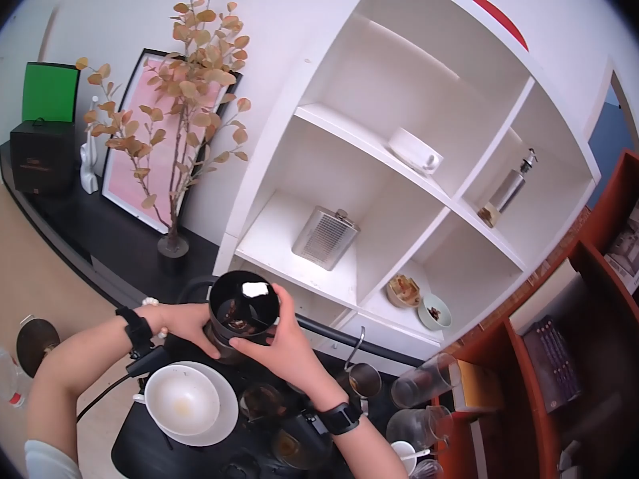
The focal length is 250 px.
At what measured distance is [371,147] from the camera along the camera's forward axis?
16.04 inches

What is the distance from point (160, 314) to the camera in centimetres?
27.3

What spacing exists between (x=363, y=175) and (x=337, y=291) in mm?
446

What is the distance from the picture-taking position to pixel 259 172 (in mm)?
453

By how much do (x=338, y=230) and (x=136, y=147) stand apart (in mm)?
621

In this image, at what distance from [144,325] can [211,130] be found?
1.852 feet

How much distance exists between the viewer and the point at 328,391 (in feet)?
0.77

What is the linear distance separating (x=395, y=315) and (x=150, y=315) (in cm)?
62.2

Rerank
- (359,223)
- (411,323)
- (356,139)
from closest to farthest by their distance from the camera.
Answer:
(356,139) → (411,323) → (359,223)

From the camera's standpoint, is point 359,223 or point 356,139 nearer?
point 356,139

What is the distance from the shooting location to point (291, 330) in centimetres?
27.5

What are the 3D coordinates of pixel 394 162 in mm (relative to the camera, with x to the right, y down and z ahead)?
(136, -139, 414)

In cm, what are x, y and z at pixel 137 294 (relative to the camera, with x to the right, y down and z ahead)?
(-65.1, 19.7, 68.9)

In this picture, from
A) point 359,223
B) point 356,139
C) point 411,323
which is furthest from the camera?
point 359,223

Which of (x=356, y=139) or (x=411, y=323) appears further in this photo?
(x=411, y=323)

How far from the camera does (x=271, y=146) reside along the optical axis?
421 mm

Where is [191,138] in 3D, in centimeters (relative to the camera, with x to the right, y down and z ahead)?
(-38.1, -30.4, 62.0)

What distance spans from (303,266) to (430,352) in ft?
1.65

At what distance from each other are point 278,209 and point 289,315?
23.12 inches

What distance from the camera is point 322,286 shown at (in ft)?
2.02

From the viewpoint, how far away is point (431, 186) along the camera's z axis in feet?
1.41

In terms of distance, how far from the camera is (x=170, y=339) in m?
0.41
